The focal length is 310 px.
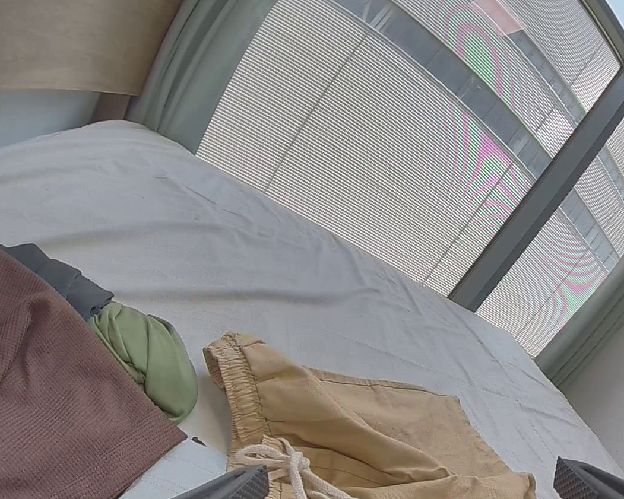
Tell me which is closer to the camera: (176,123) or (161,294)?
(161,294)

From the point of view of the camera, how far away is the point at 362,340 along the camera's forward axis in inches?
21.40

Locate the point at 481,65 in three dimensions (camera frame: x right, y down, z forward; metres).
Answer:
(0.634, -0.804, 1.084)

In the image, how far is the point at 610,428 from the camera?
1.02 m

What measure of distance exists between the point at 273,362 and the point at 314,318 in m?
0.24

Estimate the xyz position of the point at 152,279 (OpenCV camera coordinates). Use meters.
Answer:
(-0.213, 0.033, 0.407)

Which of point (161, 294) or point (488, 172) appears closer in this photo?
point (161, 294)

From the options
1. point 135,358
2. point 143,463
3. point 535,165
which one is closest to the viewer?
point 143,463

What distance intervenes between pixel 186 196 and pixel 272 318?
1.305ft

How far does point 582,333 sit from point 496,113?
1341 mm

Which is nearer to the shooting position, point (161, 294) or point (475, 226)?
point (161, 294)

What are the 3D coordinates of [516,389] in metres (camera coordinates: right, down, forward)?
(0.599, 0.409, 0.712)

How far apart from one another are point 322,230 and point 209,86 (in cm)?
60.6

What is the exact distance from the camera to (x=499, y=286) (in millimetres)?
1332

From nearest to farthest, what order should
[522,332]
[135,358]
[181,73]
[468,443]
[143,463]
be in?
[143,463], [135,358], [468,443], [181,73], [522,332]

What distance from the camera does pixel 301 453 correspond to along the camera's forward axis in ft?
0.80

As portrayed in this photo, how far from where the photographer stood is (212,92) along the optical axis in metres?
1.00

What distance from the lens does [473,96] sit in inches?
44.37

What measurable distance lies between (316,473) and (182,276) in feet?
1.07

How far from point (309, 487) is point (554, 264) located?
1692 millimetres

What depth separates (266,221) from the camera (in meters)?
0.85

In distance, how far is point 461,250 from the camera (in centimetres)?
136.4

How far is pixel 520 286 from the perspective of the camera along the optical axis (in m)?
1.34
